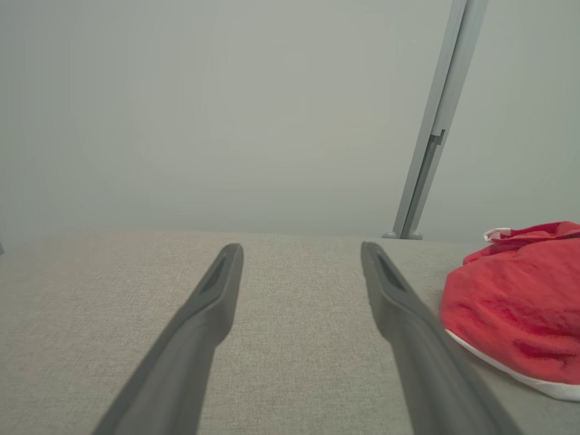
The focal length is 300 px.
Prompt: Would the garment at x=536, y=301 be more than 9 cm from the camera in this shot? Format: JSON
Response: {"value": true}

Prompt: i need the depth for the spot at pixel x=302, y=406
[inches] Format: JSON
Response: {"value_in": 7.5}

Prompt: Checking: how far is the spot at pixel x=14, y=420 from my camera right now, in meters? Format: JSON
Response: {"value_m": 0.173}

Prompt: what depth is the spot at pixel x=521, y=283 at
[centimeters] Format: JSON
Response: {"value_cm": 22.6}

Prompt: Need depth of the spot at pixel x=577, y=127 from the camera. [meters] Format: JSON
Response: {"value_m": 0.645}

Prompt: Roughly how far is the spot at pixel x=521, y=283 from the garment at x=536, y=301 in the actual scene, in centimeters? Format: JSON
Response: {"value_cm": 1.7}

